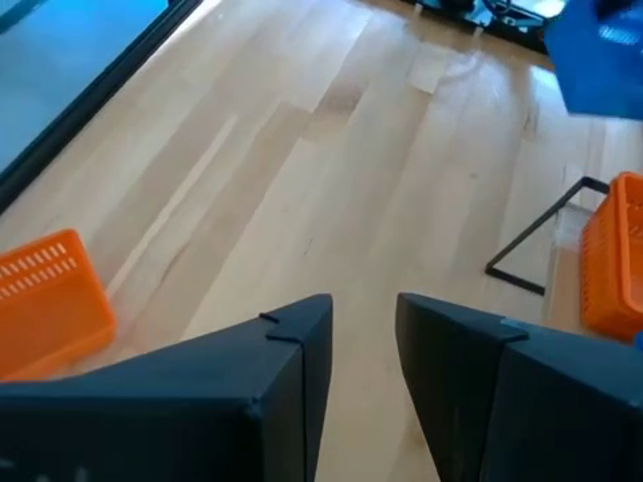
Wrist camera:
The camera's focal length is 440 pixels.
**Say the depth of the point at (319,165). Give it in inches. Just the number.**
22.3

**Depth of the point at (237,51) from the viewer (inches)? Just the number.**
25.4

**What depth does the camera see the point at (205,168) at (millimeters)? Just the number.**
533

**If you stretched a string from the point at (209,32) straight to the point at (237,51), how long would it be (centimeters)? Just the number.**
5.7

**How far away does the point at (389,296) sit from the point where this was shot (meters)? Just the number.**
0.488

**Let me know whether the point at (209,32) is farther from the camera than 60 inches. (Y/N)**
N

